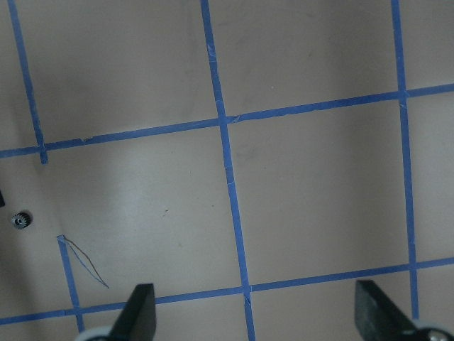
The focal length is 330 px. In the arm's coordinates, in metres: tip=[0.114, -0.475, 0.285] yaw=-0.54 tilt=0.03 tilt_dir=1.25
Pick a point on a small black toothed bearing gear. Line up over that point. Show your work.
Small black toothed bearing gear: at (21, 220)
Spot straight below the gripper: (239, 195)
Offset right in the image ≈ -0.298 m
Offset up in the image ≈ -0.027 m
Image right, in the arm's axes = (cos(yaw), sin(yaw)) = (cos(-0.54), sin(-0.54)) = (0.858, -0.514)
Image up, in the arm's axes = (-sin(yaw), cos(yaw)) = (0.514, 0.858)
Move = offset right · image right + offset up · image up = -0.298 · (0.858, -0.514) + (-0.027) · (0.514, 0.858) = (-0.270, 0.130) m
New position = tip + move = (0.114, -0.475) + (-0.270, 0.130) = (-0.156, -0.345) m
Distance to move = √((-0.270)² + 0.130²) = 0.300 m
Already lined up (within 0.02 m)? 0.300 ≥ 0.02, so no
